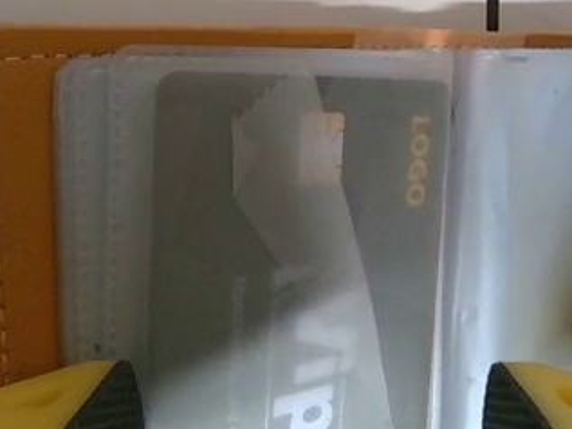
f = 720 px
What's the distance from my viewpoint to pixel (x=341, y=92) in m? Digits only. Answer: 0.102
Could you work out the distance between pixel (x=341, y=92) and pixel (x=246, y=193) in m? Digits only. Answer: 0.021
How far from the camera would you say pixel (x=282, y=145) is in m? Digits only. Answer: 0.097
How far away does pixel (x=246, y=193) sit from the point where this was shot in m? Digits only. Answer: 0.096
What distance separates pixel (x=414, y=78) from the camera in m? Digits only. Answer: 0.110
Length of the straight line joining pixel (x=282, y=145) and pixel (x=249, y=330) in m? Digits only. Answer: 0.026
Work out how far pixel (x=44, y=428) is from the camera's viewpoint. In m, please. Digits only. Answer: 0.074
